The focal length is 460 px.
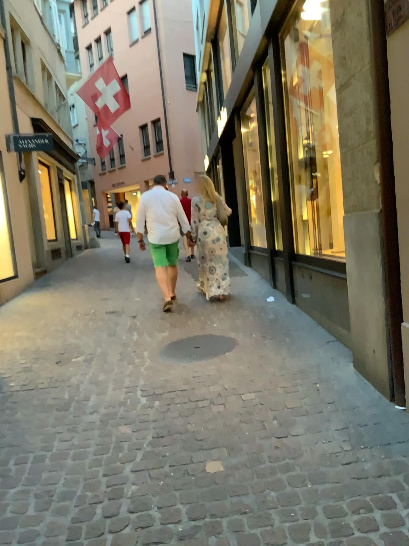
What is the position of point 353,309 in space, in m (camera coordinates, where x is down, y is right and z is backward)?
(0.27, 0.97, -2.95)

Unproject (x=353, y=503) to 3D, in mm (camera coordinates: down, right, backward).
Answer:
(987, 627, -1905)

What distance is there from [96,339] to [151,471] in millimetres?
2581

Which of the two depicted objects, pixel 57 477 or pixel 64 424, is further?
pixel 64 424

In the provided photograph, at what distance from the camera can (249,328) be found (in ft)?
14.9

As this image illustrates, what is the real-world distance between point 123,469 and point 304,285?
124 inches

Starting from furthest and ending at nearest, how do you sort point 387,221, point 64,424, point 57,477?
point 64,424 > point 387,221 > point 57,477

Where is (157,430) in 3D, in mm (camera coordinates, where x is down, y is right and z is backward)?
(968, -272, -2697)

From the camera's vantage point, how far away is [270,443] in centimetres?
241

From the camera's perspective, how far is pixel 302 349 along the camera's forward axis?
376 centimetres

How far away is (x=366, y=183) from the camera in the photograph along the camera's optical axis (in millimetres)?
2725

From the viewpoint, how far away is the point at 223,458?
2.32 meters

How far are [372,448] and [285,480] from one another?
50 cm

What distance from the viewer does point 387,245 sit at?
2.58 m

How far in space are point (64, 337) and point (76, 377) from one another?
1278 millimetres

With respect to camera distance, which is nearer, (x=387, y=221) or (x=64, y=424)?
(x=387, y=221)

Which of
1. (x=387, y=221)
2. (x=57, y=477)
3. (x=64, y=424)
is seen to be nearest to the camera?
(x=57, y=477)

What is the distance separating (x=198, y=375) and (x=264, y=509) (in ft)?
5.29

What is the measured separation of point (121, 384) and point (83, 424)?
2.07 feet

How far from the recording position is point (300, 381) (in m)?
3.14

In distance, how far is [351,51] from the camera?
2805mm

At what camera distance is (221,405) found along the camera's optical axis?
294 cm
